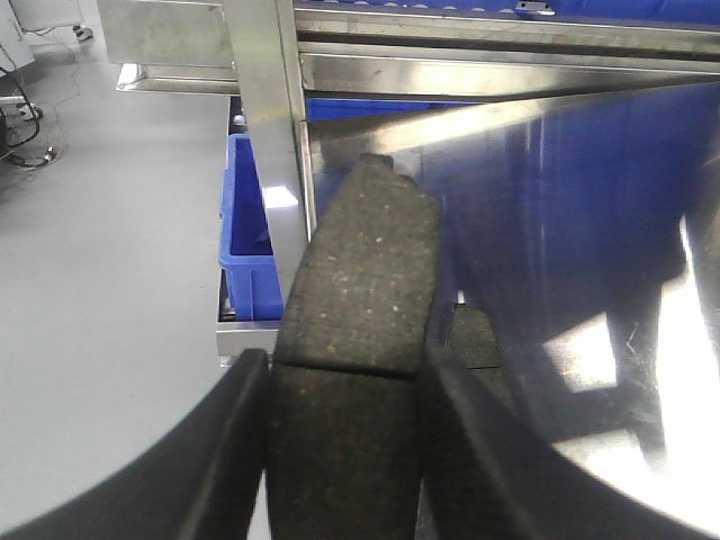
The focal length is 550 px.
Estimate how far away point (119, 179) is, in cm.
179.5
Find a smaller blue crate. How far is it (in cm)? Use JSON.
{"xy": [243, 269], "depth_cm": 84.4}
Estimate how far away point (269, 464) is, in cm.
15.3
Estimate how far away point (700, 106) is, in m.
0.58
